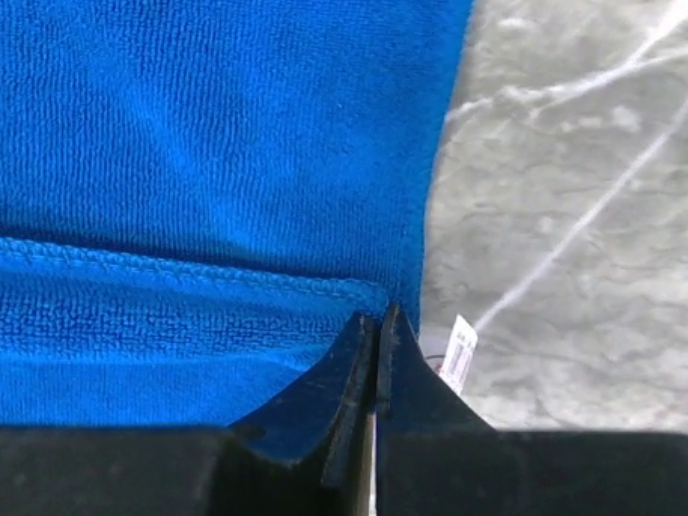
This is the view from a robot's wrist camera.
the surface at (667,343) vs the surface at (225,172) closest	the surface at (225,172)
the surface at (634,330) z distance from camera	17.1 centimetres
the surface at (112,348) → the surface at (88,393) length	2.1 centimetres
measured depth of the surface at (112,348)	15.6 centimetres
